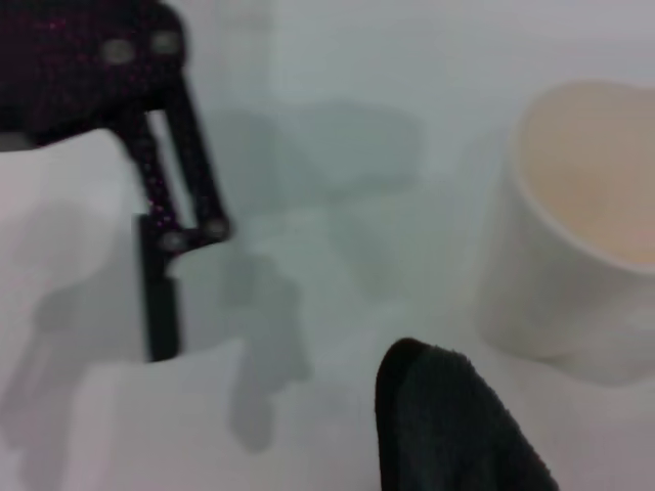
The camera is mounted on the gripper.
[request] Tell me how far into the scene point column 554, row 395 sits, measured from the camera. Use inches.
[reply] 9.5 inches
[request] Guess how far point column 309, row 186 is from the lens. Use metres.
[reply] 0.281 metres
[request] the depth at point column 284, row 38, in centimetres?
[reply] 33.1 centimetres
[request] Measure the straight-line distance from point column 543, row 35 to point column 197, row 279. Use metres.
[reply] 0.243 metres
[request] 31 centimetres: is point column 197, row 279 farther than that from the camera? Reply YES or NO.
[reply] NO
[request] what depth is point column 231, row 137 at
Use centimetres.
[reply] 29.2 centimetres
